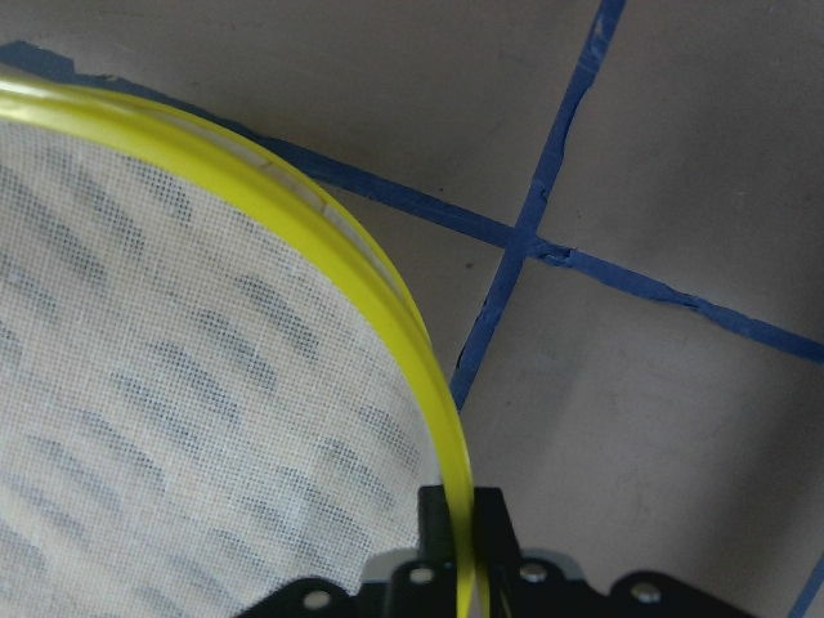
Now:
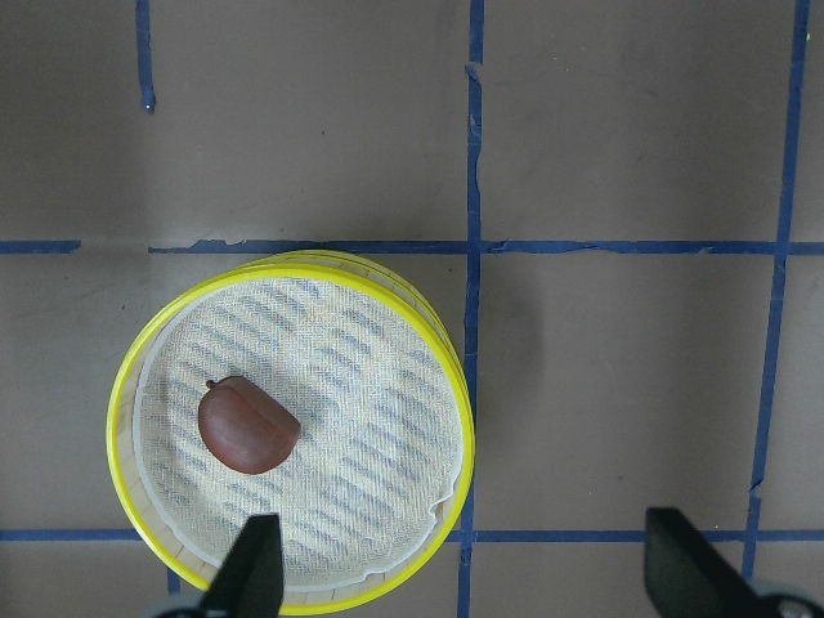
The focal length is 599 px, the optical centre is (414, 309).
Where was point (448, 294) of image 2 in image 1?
[450, 304]
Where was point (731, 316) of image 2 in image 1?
[822, 464]
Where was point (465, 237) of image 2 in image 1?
[512, 220]
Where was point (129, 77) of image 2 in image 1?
out of view
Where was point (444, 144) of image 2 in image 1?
[539, 48]
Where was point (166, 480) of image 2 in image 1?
out of view
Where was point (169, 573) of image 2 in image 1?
out of view
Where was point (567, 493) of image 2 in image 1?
out of view
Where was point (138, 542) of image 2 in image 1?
out of view
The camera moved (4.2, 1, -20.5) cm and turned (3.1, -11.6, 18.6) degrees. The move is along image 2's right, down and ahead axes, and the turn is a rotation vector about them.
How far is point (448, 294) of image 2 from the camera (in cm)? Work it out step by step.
In image 1: (450, 304)
Lens distortion: small
Without the rotation = (450, 304) rotated by (-3.1, 11.6, -18.6) degrees = (575, 305)
Parallax in x = 575 - 448 = 127 px
Pixels from centre = 575 - 414 = 161 px
Depth = (focal length * move right - pixels from centre * move ahead) / parallax = (599 * 4.2 - 161 * (-20.5)) / 127 = (2515.8 - (-3300.5)) / 127 = 5816.3 / 127 = 45.8 cm
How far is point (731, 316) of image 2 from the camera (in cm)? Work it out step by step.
In image 1: (822, 464)
Lens distortion: small
Without the rotation = (822, 464) rotated by (-3.1, 11.6, -18.6) degrees = (1079, 342)
Parallax in x = 1079 - 731 = 348 px
Pixels from centre = 1079 - 414 = 665 px
Depth = (focal length * move right - pixels from centre * move ahead) / parallax = (599 * 4.2 - 665 * (-20.5)) / 348 = (2515.8 - (-13632.5)) / 348 = 16148.3 / 348 = 46.4 cm
